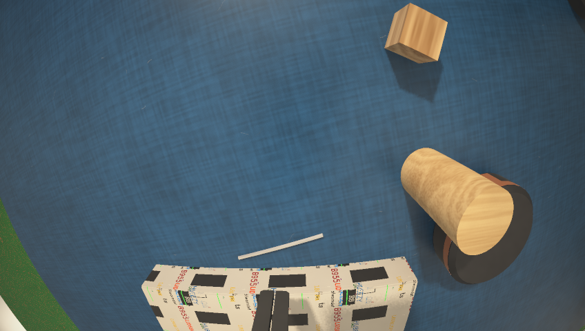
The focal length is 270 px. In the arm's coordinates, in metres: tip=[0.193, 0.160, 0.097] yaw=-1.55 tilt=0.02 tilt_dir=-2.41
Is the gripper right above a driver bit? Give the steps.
Driver bit: at (281, 246)
Where the gripper would land: (281, 232)
Offset right in the image ≈ 0.001 m
Offset up in the image ≈ -0.010 m
Image right, in the arm's axes = (cos(yaw), sin(yaw)) = (cos(-1.55), sin(-1.55)) = (0.021, -1.000)
Image up, in the arm's axes = (-sin(yaw), cos(yaw)) = (1.000, 0.021)
Move = offset right × image right + offset up × image up = 0.001 × (0.021, -1.000) + (-0.010) × (1.000, 0.021) = (-0.010, -0.001) m
New position = tip + move = (0.193, 0.160) + (-0.010, -0.001) = (0.183, 0.159) m
Length of the move = √((-0.010)² + (-0.001)²) = 0.010 m
Lined up (within 0.02 m)? 0.010 < 0.02, so yes
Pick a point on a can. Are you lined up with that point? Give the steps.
Can: at (500, 252)
Where the gripper would land: (281, 232)
Offset right in the image ≈ 0.165 m
Offset up in the image ≈ -0.004 m
Image right, in the arm's axes = (cos(yaw), sin(yaw)) = (cos(-1.55), sin(-1.55)) = (0.021, -1.000)
Image up, in the arm's axes = (-sin(yaw), cos(yaw)) = (1.000, 0.021)
Move = offset right × image right + offset up × image up = 0.165 × (0.021, -1.000) + (-0.004) × (1.000, 0.021) = (-0.001, -0.165) m
New position = tip + move = (0.193, 0.160) + (-0.001, -0.165) = (0.192, -0.005) m
Length of the move = √((-0.001)² + (-0.165)²) = 0.165 m
Lined up (within 0.02 m)? 0.165 ≥ 0.02, so no
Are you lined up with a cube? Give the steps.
Cube: at (416, 34)
Where the gripper would land: (281, 232)
Offset right in the image ≈ 0.073 m
Offset up in the image ≈ 0.132 m
Image right, in the arm's axes = (cos(yaw), sin(yaw)) = (cos(-1.55), sin(-1.55)) = (0.021, -1.000)
Image up, in the arm's axes = (-sin(yaw), cos(yaw)) = (1.000, 0.021)
Move = offset right × image right + offset up × image up = 0.073 × (0.021, -1.000) + 0.132 × (1.000, 0.021) = (0.134, -0.070) m
New position = tip + move = (0.193, 0.160) + (0.134, -0.070) = (0.327, 0.090) m
Length of the move = √(0.134² + (-0.070)²) = 0.151 m
Lined up (within 0.02 m)? 0.151 ≥ 0.02, so no
